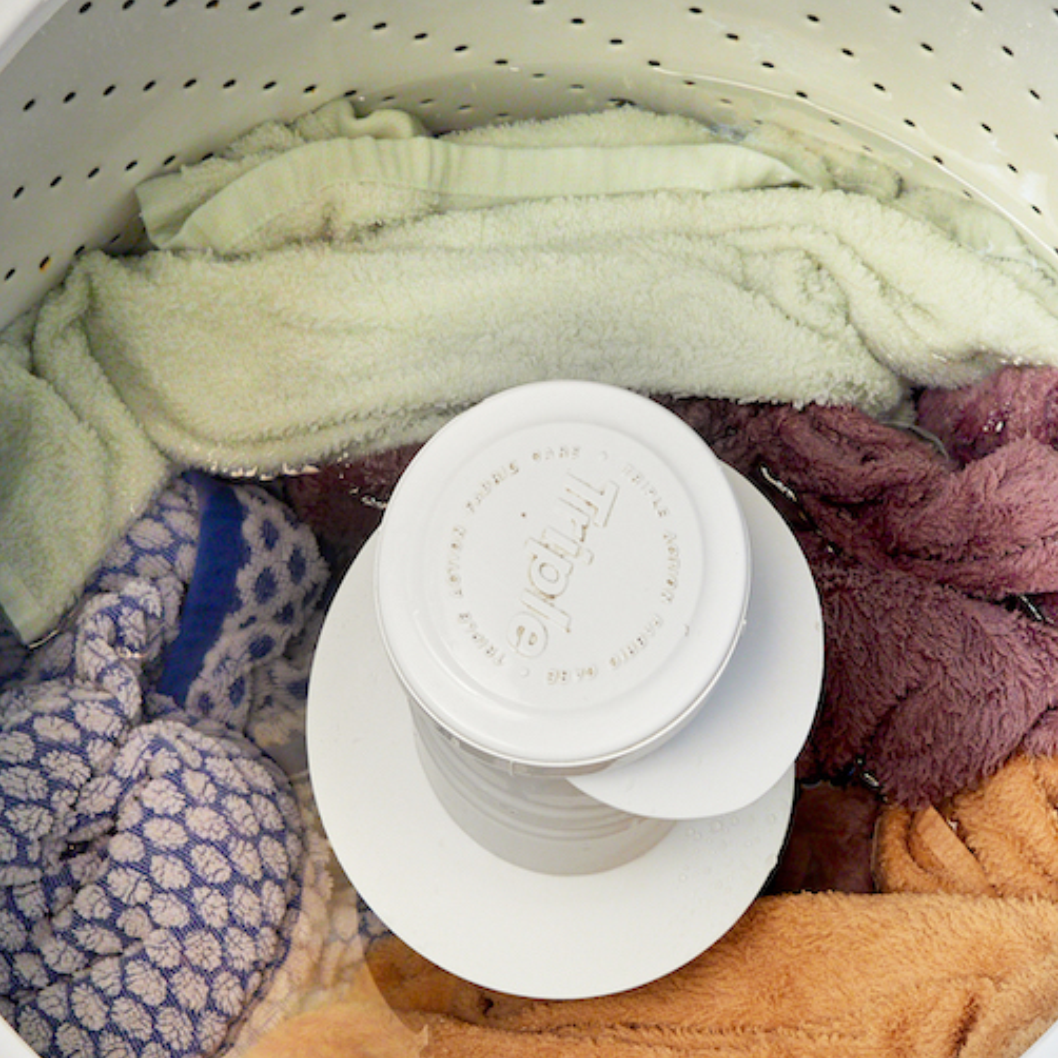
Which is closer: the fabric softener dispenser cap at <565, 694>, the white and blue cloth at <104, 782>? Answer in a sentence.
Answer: Depth-wise, of the fabric softener dispenser cap at <565, 694> and the white and blue cloth at <104, 782>, the nearer is the fabric softener dispenser cap.
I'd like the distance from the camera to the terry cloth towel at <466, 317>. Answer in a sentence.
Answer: Relative to the camera, the terry cloth towel at <466, 317> sits at a depth of 95.9 centimetres.
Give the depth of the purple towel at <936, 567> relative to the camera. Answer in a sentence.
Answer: The range from the camera to the purple towel at <936, 567> is 95.0 centimetres.
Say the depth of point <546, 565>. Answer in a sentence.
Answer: The depth of point <546, 565> is 74.1 centimetres.
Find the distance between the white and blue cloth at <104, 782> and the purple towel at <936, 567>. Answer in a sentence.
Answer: As the crow flies, the white and blue cloth at <104, 782> to the purple towel at <936, 567> is 33.4 centimetres.
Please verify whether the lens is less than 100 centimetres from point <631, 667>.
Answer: Yes
